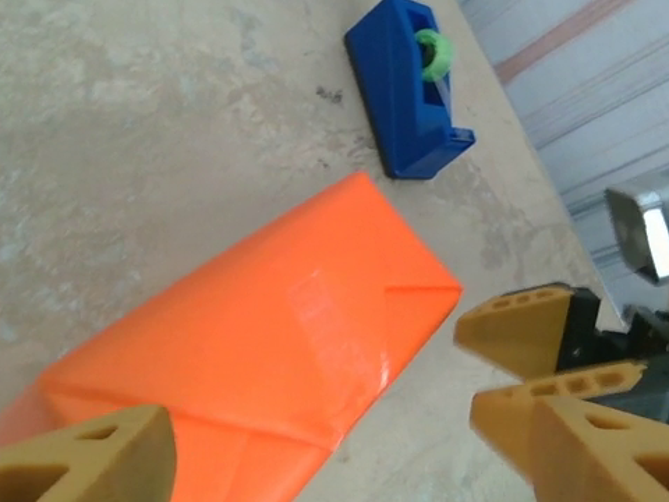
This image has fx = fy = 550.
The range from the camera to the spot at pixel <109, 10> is 14.0 inches.
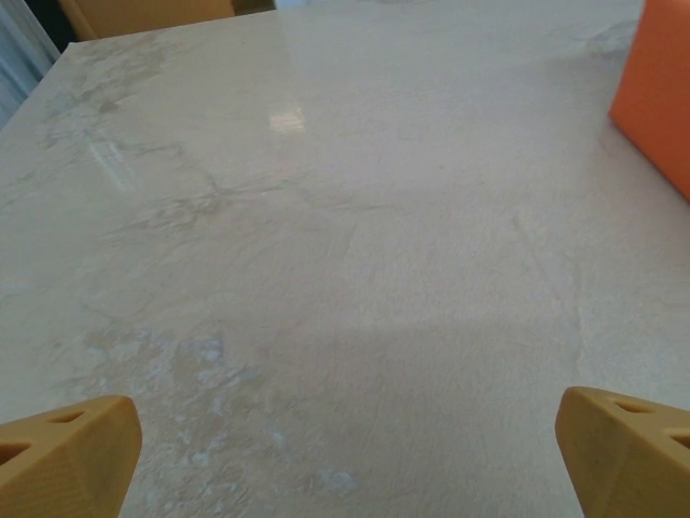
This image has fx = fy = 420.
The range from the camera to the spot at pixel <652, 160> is 8.3 inches.
